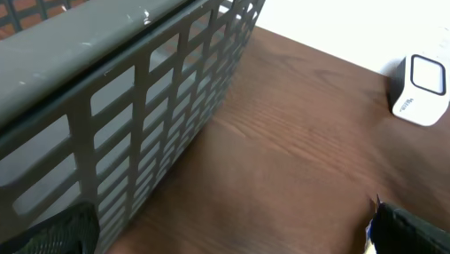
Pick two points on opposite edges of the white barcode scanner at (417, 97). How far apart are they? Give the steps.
Physical span ≈ 12.9 cm
Edge pixels: (409, 121), (430, 59)
Span in the image = √((430 - 409)² + (121 - 59)²) = 65 px
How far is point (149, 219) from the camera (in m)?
0.31
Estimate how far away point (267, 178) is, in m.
0.39
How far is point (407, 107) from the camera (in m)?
0.54
